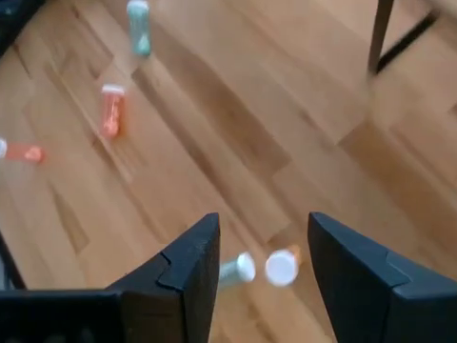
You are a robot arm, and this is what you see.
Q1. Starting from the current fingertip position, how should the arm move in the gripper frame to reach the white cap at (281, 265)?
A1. Right: 0.025m, down: 0.111m, forward: 0.123m

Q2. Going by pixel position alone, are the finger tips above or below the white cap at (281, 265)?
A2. Above

